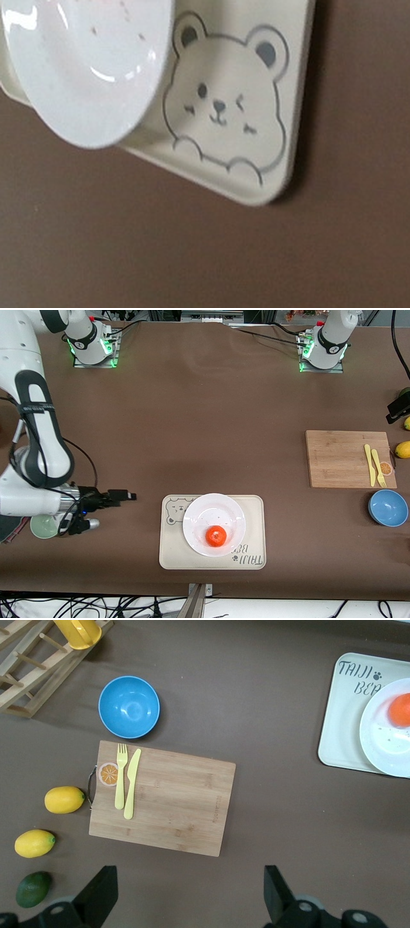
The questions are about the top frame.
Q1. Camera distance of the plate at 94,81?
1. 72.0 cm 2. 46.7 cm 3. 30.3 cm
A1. 2

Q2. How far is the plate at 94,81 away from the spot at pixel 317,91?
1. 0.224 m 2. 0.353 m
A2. 1

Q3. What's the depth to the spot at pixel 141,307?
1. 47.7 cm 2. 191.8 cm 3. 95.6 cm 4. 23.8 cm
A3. 1

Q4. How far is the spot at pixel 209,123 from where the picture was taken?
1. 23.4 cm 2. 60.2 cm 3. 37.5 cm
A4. 3

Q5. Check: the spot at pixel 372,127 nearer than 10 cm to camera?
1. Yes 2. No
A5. 2

